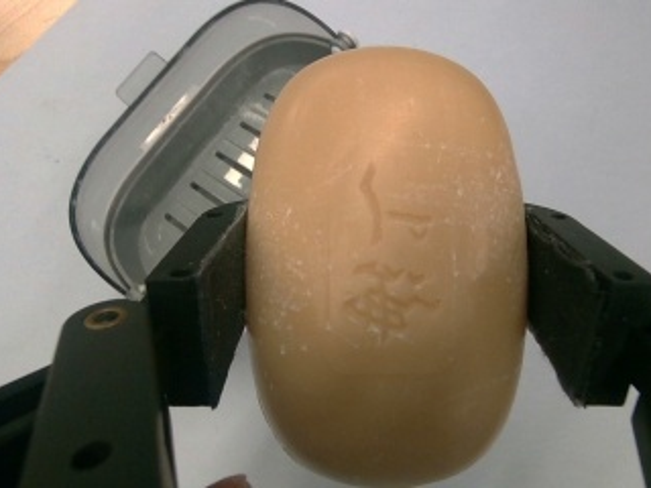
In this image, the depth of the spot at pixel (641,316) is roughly 6.9 centimeters.
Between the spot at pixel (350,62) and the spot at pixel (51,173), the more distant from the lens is the spot at pixel (51,173).
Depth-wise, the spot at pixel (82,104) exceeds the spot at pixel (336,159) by 14.4 centimeters.
